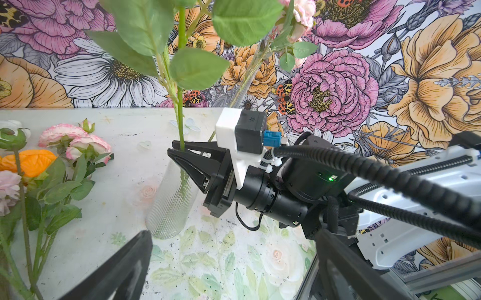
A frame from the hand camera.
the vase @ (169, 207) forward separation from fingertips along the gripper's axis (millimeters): 182
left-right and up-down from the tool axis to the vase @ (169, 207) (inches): 4.9 to the left, 6.4 down
